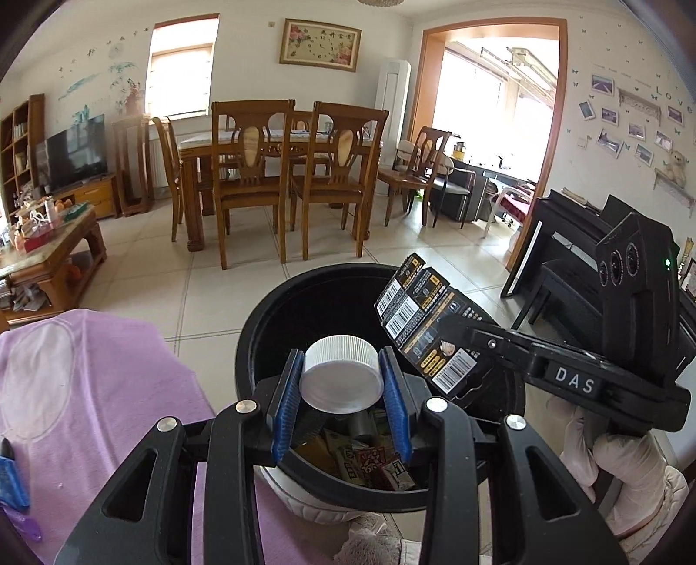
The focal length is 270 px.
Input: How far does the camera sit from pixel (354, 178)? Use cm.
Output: 168.2 cm
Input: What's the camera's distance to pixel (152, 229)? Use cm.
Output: 193.5 cm
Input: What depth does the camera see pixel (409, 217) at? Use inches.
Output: 109.7 in
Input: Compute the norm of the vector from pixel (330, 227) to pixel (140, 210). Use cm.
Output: 213.6 cm
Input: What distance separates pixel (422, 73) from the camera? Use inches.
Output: 98.9 in
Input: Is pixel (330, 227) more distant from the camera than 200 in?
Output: no
